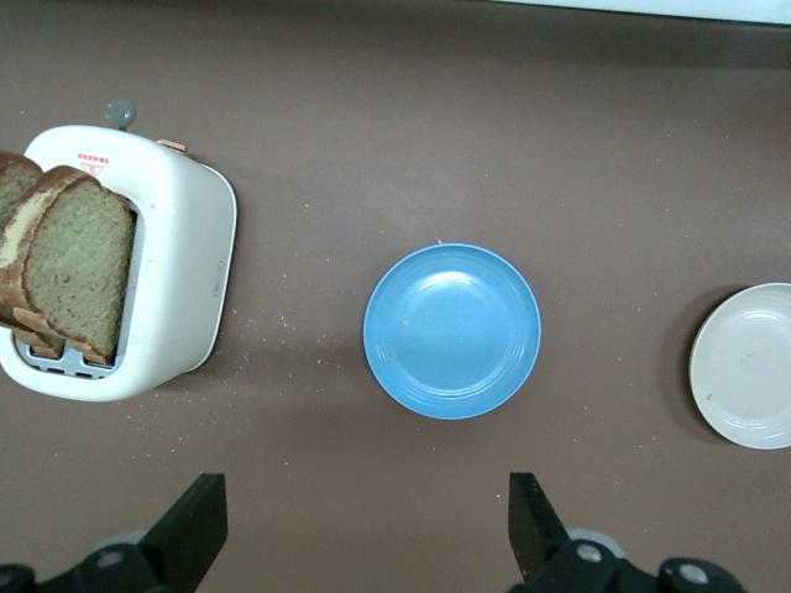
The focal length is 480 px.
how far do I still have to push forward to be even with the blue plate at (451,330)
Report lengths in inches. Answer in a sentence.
The fingertips would draw even with the blue plate at (451,330) after a forward move of 15.2 in.

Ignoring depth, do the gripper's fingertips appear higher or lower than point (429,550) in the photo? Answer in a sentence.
The gripper's fingertips are higher in the photo.

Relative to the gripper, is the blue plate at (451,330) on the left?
Nope.

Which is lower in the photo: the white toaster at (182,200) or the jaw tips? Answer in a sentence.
In the photo, the jaw tips appear lower than the white toaster at (182,200).

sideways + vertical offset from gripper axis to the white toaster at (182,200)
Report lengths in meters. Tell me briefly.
You'd move 0.169 m left and 0.125 m up.

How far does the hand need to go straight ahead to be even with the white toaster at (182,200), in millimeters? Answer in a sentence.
Only counting the approach direction, the white toaster at (182,200) is forward of the fingertip plane by 239 mm.

